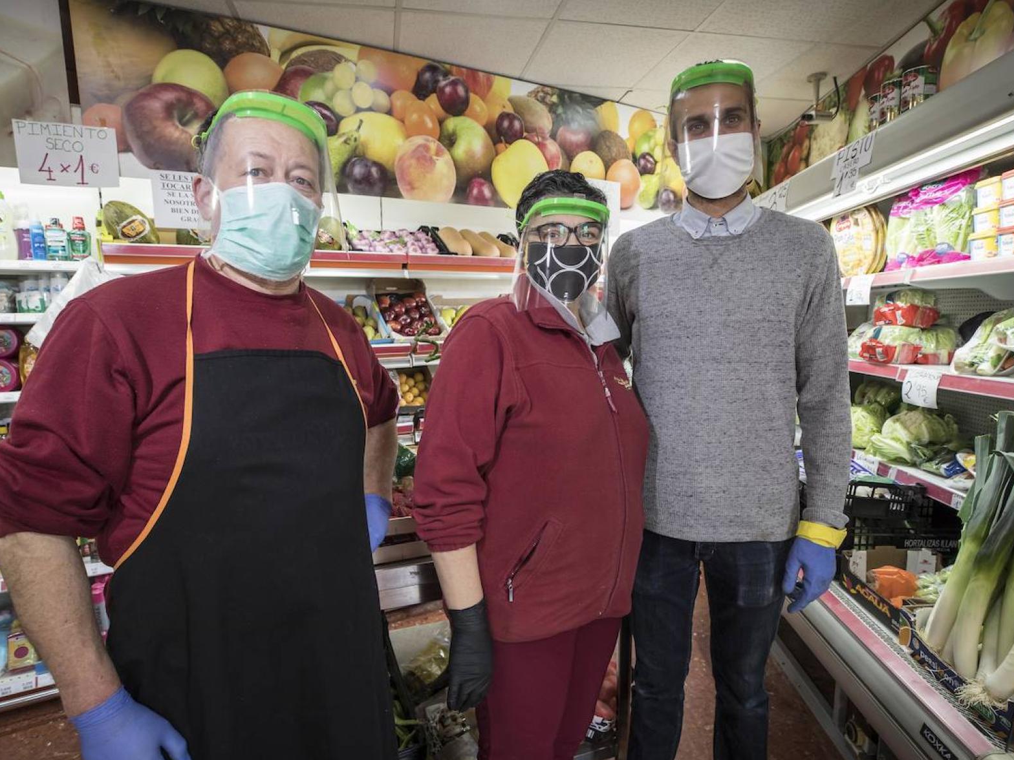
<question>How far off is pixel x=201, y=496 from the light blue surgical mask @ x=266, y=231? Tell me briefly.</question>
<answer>The light blue surgical mask @ x=266, y=231 and pixel x=201, y=496 are 36.7cm apart.</answer>
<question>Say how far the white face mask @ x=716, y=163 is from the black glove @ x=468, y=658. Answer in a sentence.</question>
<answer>The actual distance between the white face mask @ x=716, y=163 and the black glove @ x=468, y=658 is close to 94.7cm.</answer>
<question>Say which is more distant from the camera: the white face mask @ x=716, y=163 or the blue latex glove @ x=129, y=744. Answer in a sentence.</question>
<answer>Of the white face mask @ x=716, y=163 and the blue latex glove @ x=129, y=744, the more distant from the viewpoint is the white face mask.</answer>
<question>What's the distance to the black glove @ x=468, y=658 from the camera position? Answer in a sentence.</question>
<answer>Along the camera's viewing axis, the black glove @ x=468, y=658 is 106.0cm out.</answer>
